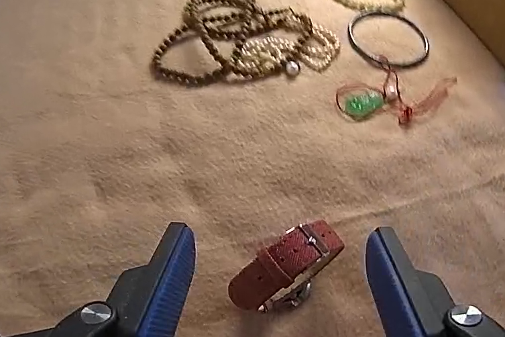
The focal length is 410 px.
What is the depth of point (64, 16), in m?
0.342
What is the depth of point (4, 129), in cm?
26.6
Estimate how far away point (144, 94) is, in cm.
29.1
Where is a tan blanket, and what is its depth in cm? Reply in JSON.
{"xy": [15, 162], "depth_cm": 25.2}
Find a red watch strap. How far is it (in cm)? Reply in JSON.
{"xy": [283, 262], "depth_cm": 17.8}
